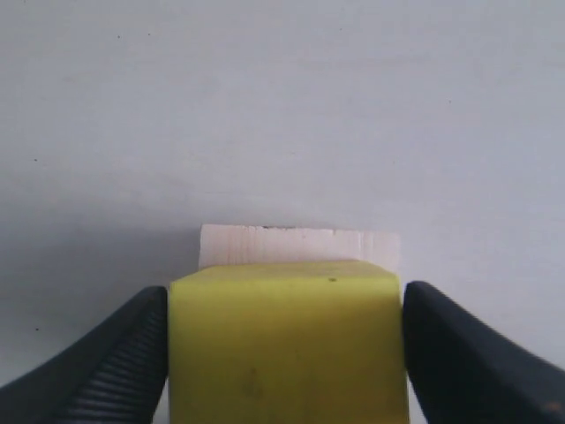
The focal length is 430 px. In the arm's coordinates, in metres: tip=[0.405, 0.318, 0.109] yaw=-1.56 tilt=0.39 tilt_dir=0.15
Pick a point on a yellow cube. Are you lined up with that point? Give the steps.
Yellow cube: pixel (279, 344)
Spot straight below the gripper: (286, 317)
Error right in the image: about -0.001 m
Error up in the image: about -0.002 m
Image right, in the arm's axes = (cos(yaw), sin(yaw)) = (cos(-1.56), sin(-1.56)) = (0.011, -1.000)
Image up, in the arm's axes = (-sin(yaw), cos(yaw)) = (1.000, 0.011)
Move = error right * image right + error up * image up = -0.001 * (0.011, -1.000) + (-0.002) * (1.000, 0.011) = (-0.002, 0.001) m
New position = tip + move = (0.405, 0.318) + (-0.002, 0.001) = (0.403, 0.319) m
Distance to move = sqrt((-0.002)^2 + 0.001^2) = 0.002 m
Lined up (within 0.02 m)? 0.002 < 0.02, so yes
